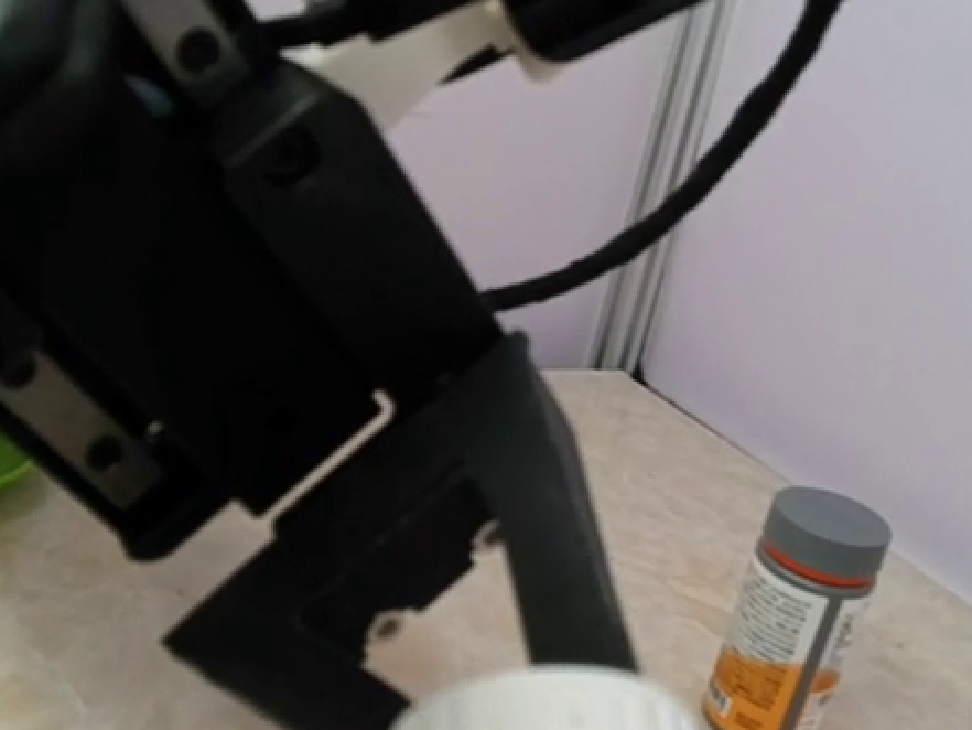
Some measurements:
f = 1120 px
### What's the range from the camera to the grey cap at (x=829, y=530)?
Roughly 17.3 inches.

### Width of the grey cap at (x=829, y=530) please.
I'd put it at 2.0 inches.

